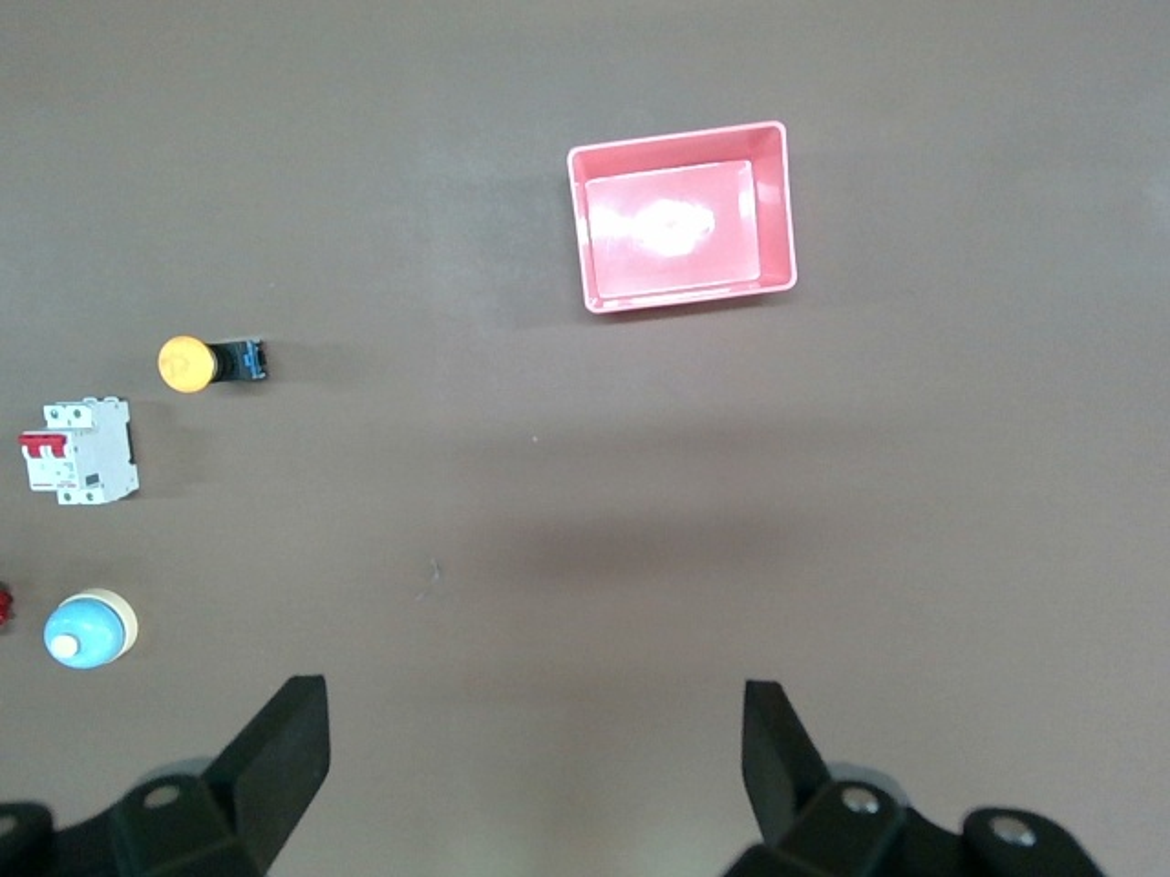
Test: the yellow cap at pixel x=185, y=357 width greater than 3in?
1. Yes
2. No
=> 2
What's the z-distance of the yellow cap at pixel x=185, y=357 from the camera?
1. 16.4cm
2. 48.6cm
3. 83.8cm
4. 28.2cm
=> 2
